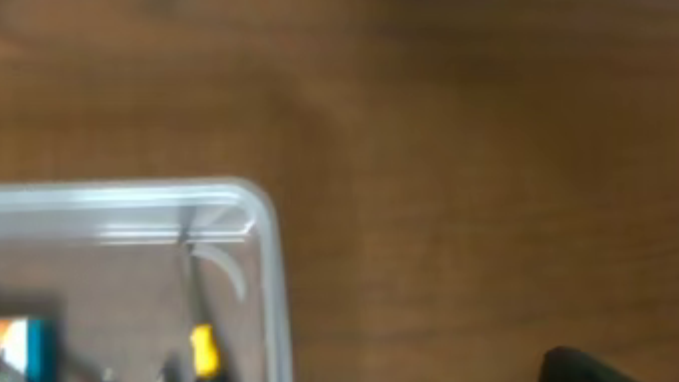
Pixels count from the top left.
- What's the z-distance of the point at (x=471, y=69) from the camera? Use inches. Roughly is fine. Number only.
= 15
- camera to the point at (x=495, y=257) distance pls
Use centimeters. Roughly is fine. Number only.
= 37
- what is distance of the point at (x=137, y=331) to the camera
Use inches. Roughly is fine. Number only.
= 14
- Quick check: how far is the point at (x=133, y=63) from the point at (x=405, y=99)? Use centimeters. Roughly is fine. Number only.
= 16
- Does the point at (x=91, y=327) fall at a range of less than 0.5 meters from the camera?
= Yes.
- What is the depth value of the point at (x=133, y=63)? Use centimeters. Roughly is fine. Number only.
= 37
